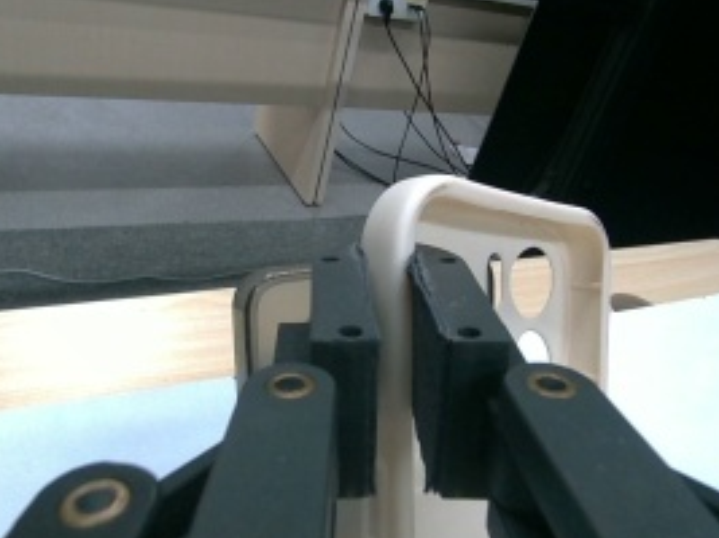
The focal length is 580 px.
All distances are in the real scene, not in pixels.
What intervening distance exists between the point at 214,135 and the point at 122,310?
1.82 m

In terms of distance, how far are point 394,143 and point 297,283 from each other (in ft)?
6.59

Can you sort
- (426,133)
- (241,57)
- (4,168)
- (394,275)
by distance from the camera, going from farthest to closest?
(426,133) > (4,168) > (241,57) > (394,275)

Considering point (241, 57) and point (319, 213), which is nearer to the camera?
point (241, 57)

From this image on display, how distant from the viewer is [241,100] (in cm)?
151.5

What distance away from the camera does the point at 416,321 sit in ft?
0.32

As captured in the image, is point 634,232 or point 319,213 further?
point 319,213

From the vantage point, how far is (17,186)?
1.57 meters

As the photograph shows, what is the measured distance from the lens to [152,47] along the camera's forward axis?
1.35m

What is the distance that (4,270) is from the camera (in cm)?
130.6

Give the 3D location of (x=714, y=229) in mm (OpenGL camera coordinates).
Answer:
(721, 80, -1208)

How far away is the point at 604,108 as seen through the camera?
133.4 cm

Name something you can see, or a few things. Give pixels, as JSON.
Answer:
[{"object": "case", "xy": [558, 281]}]

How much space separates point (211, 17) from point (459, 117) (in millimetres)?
860

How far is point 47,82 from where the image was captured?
131.8cm

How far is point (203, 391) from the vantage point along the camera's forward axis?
31.0cm

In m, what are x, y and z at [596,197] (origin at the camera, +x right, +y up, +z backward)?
(0.581, 0.176, -1.451)

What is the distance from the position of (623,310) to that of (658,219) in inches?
37.51
